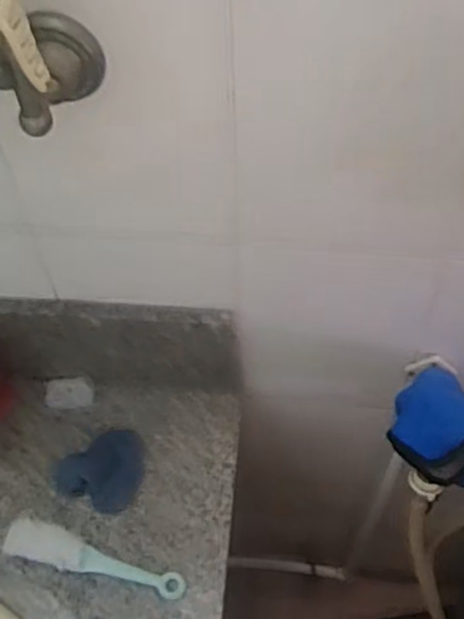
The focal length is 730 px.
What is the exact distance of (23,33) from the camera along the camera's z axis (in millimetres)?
466

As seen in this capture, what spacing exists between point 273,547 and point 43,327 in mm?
752

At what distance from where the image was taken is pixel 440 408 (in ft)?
2.459

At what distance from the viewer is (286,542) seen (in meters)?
1.369

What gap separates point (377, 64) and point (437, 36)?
4.5cm

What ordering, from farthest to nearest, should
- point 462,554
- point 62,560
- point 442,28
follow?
point 462,554 > point 62,560 > point 442,28

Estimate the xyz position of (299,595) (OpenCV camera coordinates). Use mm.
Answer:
(139, 588, 1458)

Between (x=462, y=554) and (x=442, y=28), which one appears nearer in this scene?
(x=442, y=28)

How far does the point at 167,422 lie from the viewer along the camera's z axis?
924 millimetres

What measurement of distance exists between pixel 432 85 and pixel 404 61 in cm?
2.8

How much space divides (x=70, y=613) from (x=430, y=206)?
555mm

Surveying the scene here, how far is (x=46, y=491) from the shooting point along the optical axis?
0.842m

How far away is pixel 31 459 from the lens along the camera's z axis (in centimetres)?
87.7

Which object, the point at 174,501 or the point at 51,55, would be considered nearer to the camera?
the point at 51,55

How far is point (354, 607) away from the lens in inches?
57.09

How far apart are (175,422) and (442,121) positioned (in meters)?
0.508

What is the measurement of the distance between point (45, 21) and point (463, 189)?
13.84 inches

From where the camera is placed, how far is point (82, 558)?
78.8 centimetres

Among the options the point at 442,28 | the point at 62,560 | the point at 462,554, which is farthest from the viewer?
the point at 462,554

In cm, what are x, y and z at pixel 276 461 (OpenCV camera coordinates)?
(8.3, 28.7, 136.1)

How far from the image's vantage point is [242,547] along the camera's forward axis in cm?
136.3

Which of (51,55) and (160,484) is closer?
(51,55)

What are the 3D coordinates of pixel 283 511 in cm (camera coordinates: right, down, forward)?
(9.8, 38.4, 136.4)
